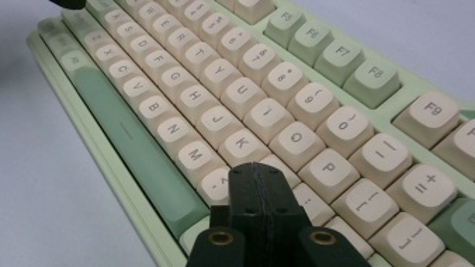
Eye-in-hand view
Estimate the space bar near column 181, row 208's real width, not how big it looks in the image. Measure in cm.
1.6 centimeters
